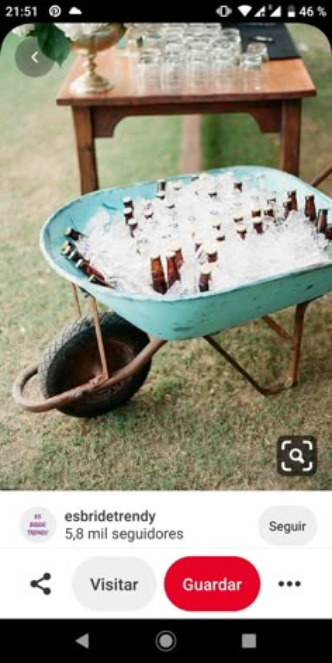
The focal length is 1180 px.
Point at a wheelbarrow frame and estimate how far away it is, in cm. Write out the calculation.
Pixel: (148, 357)
Endpoints: (13, 385), (300, 343)
Size in the image = sqrt((300 - 13)^2 + (385 - 343)^2) = 290 px
Actual size: about 102.2 cm
Depth = focal length * actual size / size in the image = 1180 * 102.2 / 290 = 415.8 cm
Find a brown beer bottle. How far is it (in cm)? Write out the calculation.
Pixel: (158, 274)
Endpoints: (154, 256), (161, 294)
Size in the image = sqrt((161 - 154)^2 + (294 - 256)^2) = 39 px
Actual size: about 13.1 cm
Depth = focal length * actual size / size in the image = 1180 * 13.1 / 39 = 396.4 cm
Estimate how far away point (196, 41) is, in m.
5.22
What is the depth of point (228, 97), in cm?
499.8
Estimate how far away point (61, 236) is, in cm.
424.2
